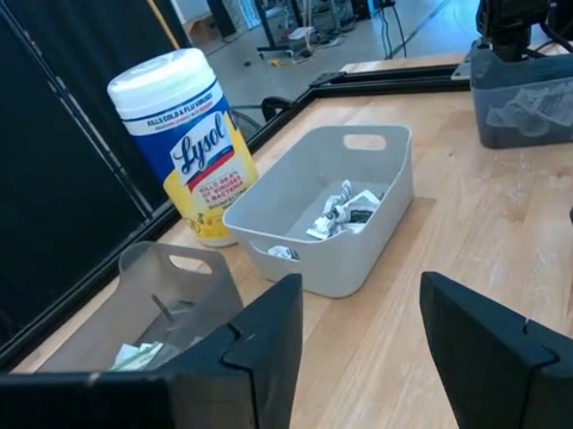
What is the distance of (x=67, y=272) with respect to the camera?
216.3 cm

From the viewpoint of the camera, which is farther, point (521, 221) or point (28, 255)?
point (28, 255)

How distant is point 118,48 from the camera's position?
2297 millimetres

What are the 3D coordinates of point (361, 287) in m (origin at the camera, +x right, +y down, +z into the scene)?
(0.072, 0.070, 0.363)

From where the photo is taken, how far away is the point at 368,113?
2.177 ft

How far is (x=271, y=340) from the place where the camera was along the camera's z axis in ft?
0.23

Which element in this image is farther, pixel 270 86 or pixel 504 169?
pixel 270 86

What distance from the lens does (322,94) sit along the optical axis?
2.594 ft

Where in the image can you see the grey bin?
[320,209]

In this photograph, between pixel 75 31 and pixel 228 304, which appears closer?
pixel 228 304

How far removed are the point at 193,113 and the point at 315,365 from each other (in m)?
0.27

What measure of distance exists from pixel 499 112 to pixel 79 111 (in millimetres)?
2241

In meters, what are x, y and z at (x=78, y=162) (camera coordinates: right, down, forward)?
(-1.116, -0.280, 2.190)

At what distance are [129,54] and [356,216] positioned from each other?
2361mm

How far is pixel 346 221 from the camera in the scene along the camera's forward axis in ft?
1.38

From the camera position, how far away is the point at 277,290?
94mm

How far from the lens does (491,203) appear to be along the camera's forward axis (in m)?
0.39

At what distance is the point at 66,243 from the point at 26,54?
94.6 centimetres
